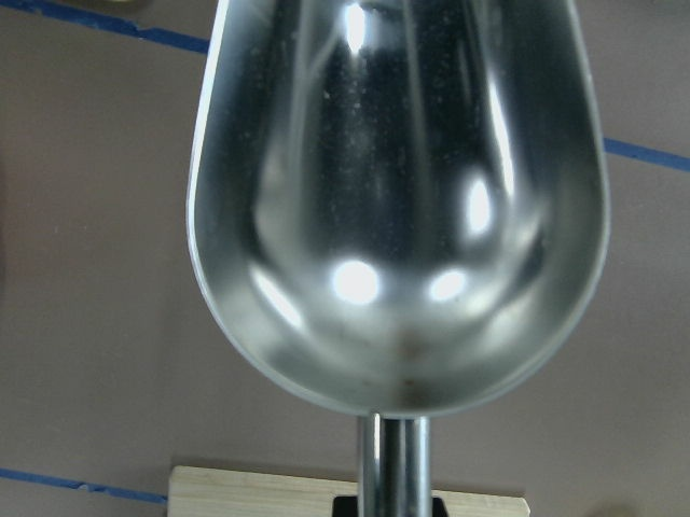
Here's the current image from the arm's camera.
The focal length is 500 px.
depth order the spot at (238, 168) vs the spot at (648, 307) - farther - The spot at (648, 307).
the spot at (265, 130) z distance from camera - 13.0 cm.
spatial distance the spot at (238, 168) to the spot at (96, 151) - 29.2 cm.
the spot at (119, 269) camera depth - 39.6 cm.
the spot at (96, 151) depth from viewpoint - 36.8 cm.
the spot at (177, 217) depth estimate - 38.5 cm.
